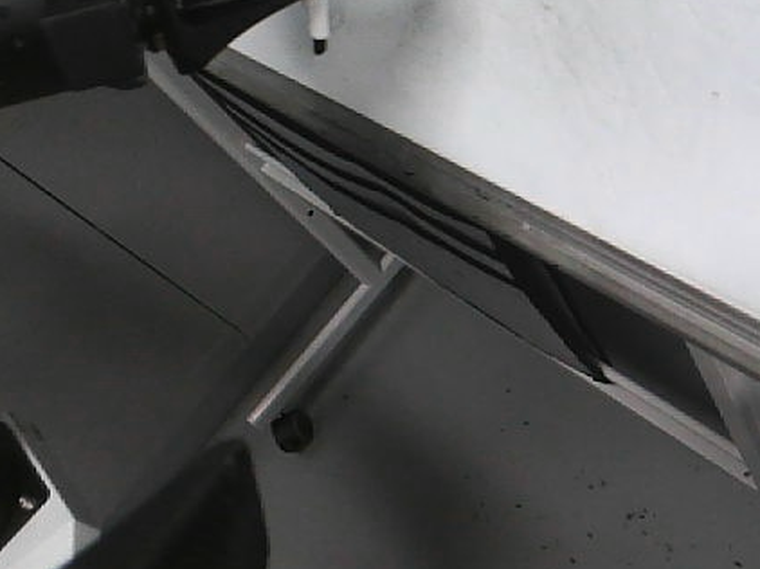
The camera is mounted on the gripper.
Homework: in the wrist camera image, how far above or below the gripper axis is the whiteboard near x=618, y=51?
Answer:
3.1 cm up
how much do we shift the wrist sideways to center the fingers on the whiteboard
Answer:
4.0 cm to the right
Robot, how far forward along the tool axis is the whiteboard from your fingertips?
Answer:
Around 20.8 cm
